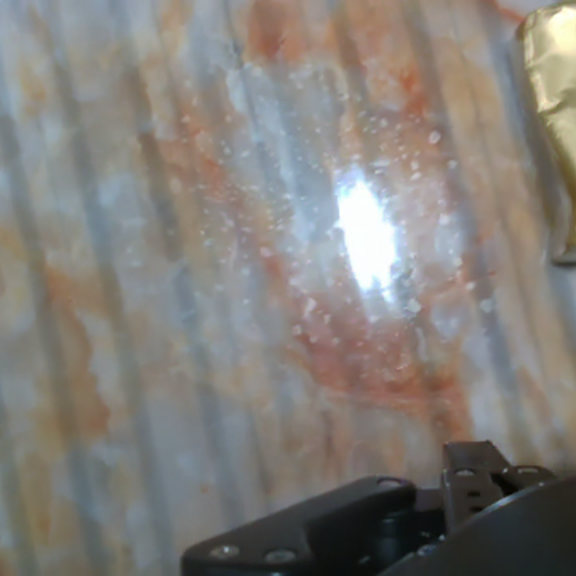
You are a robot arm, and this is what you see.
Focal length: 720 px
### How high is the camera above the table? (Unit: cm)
The camera is 44.7 cm above the table.

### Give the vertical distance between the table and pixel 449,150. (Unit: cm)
Relative to the table, the height of pixel 449,150 is 0.0 cm.

